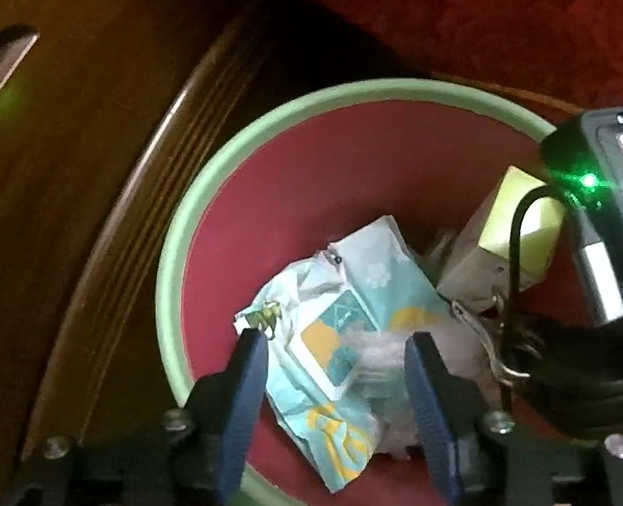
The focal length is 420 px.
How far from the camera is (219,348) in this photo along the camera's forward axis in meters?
0.249

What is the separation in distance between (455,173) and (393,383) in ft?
0.519

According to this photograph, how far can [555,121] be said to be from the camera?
0.850 feet

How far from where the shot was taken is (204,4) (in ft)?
0.710

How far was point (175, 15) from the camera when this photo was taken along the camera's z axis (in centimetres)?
20.1

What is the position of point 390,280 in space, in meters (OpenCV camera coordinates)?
(0.066, 0.024, 0.346)

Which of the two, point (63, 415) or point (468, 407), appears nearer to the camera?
point (468, 407)

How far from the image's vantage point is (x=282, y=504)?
0.169 m

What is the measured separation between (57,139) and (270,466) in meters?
0.196

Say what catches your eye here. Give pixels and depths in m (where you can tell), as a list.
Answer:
- yellow-green box (526, 220)
- crumpled wet-wipe packet (344, 315): 0.320 m
- dark wooden cabinet (13, 125): 0.140 m
- trash bin (188, 207): 0.236 m

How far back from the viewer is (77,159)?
0.179 metres

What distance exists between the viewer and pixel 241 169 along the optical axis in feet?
0.823

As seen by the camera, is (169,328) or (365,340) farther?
(365,340)

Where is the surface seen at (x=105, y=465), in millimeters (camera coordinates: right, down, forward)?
(-44, 45, 71)

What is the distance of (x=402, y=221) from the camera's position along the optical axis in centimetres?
35.9

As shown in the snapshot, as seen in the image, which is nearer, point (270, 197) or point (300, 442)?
point (300, 442)

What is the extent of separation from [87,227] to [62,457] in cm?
15.4

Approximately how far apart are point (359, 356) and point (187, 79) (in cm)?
22.6
